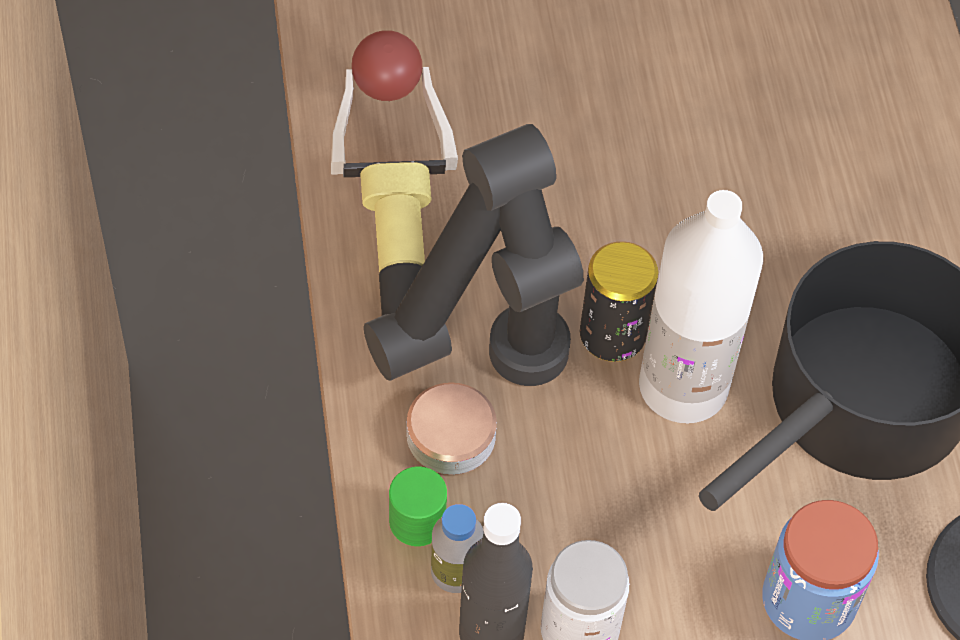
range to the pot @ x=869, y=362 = 7 ft.
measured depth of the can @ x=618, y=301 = 7 ft.
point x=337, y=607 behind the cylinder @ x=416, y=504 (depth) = 3 ft.
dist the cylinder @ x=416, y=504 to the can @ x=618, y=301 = 1 ft.
